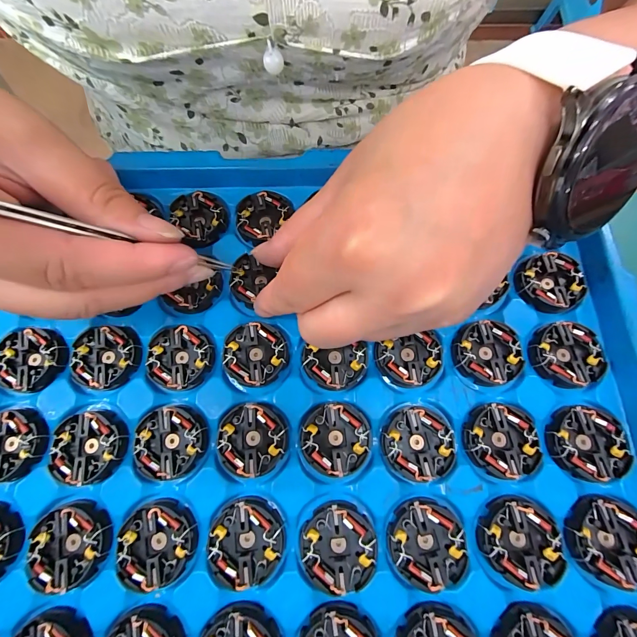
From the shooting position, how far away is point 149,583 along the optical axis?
12.7cm

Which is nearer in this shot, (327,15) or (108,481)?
(327,15)

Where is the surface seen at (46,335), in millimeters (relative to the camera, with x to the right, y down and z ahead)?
(-137, 8, 157)

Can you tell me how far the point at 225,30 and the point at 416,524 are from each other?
0.218 m

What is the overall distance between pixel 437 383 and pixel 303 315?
0.077 m

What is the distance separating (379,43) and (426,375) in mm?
148

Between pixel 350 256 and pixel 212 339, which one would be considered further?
pixel 212 339

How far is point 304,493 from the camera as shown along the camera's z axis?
0.461 feet

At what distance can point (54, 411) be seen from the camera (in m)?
0.150

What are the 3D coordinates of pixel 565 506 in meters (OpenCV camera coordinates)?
(0.107, 0.082, 0.136)

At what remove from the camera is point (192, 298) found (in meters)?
0.163

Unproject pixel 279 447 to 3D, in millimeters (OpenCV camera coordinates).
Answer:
(-18, 59, 143)

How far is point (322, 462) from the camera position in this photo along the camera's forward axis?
5.42 inches

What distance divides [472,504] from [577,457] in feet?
0.166

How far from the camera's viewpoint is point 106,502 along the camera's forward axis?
0.139 metres

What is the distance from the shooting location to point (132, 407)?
15.1 cm

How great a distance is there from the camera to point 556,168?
9.1 centimetres

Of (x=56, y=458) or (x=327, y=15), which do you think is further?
(x=56, y=458)

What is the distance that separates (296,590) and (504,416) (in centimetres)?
11.6

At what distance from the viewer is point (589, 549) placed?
12.8 centimetres

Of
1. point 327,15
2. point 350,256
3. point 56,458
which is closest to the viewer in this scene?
point 350,256

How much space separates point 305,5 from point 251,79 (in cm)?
4.4

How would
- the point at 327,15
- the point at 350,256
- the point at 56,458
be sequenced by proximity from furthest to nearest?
the point at 56,458, the point at 327,15, the point at 350,256
